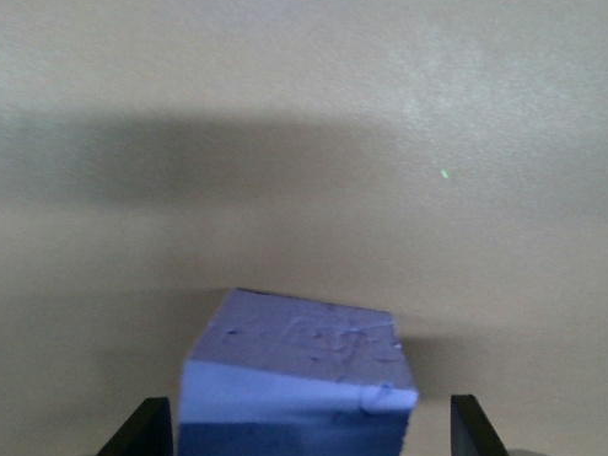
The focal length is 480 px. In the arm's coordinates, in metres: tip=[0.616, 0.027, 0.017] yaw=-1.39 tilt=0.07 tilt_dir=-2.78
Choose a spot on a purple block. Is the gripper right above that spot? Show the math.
Purple block: pixel (297, 402)
Going straight down, the gripper lands at: (311, 402)
Gap right in the image ≈ -0.001 m
Gap up in the image ≈ 0.022 m
Image right, in the arm's axes = (cos(yaw), sin(yaw)) = (cos(-1.39), sin(-1.39)) = (0.180, -0.984)
Image up, in the arm's axes = (-sin(yaw), cos(yaw)) = (0.984, 0.180)
Move = gap right × image right + gap up × image up = -0.001 × (0.180, -0.984) + 0.022 × (0.984, 0.180) = (0.021, 0.005) m
New position = tip + move = (0.616, 0.027) + (0.021, 0.005) = (0.637, 0.032) m
Length of the move = √(0.021² + 0.005²) = 0.022 m
Lined up (within 0.02 m)? 0.022 ≥ 0.02, so no
